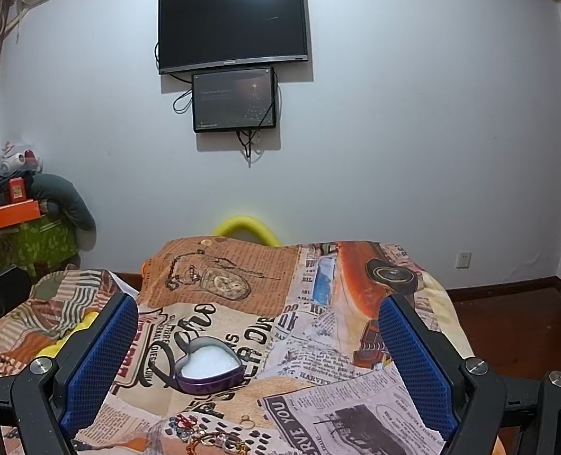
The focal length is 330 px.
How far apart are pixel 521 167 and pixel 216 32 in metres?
1.797

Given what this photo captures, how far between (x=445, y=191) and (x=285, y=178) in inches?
33.26

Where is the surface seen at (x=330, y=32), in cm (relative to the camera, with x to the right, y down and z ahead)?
(26.3, -94.3, 138.1)

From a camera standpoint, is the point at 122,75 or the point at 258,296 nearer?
the point at 258,296

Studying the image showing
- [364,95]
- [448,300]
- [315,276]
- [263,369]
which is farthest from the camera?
[364,95]

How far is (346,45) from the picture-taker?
1.396 m

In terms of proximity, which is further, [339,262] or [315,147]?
[315,147]

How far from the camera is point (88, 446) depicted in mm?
267

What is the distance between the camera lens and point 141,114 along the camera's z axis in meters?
1.548

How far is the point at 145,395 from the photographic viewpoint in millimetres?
399

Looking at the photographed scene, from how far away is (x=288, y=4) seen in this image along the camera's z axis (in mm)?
1285

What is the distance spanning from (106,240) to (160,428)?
5.620 feet

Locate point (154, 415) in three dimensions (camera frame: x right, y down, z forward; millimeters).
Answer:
(-162, 254, 361)

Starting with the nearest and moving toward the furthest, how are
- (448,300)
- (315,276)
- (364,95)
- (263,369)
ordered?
(263,369) < (448,300) < (315,276) < (364,95)

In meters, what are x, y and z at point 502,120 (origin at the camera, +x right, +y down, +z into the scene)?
(1.234, -0.562, 1.426)

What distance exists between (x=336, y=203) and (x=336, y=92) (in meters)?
0.544

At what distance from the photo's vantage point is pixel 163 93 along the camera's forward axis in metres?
1.512

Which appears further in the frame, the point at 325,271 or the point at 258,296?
the point at 325,271

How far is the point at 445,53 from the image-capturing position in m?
1.361

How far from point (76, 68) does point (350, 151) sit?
1.638m

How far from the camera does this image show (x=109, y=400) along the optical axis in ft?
1.178

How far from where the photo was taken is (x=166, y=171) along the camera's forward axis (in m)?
1.624

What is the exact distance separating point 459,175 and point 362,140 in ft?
1.860
